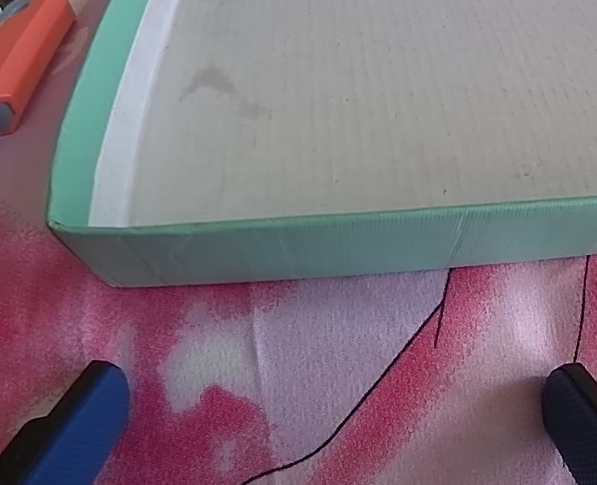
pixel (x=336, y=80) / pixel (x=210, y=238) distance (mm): 77
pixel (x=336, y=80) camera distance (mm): 149
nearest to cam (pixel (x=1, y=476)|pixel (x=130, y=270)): pixel (x=1, y=476)
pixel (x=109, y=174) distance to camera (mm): 129
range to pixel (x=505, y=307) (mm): 111
